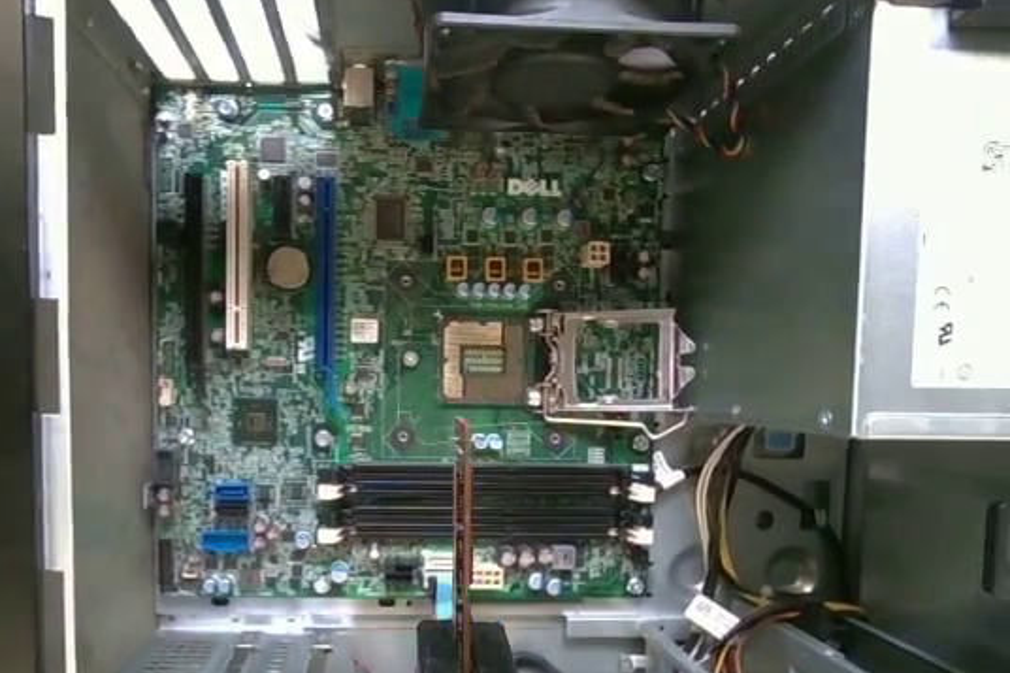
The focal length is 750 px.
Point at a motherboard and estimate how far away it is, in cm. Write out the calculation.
Location: (375, 278)
Endpoints: (410, 599), (419, 72)
Span in the image = sqrt((419 - 410)^2 + (599 - 72)^2) = 527 px
True span: about 24.4 cm
Depth = focal length * true span / span in the image = 750 * 24.4 / 527 = 34.7 cm
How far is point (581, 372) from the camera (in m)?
0.366
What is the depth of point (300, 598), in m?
0.379
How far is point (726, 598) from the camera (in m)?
0.380
